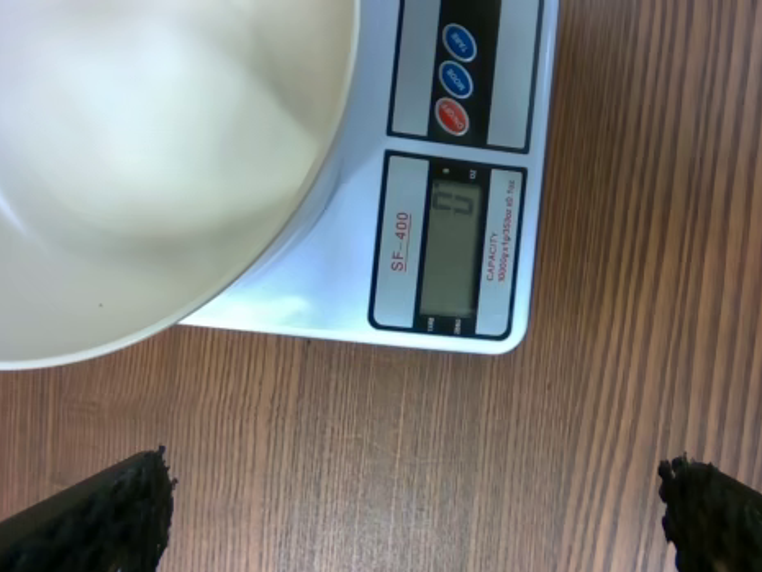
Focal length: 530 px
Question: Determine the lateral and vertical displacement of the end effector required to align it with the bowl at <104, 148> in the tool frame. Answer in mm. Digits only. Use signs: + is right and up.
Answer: -114, 38

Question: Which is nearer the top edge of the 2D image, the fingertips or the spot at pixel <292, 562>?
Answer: the fingertips

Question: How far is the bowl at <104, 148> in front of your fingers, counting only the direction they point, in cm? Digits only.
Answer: 11.7

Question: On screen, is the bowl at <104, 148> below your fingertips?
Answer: no

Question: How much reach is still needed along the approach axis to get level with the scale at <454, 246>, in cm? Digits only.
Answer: 12.1

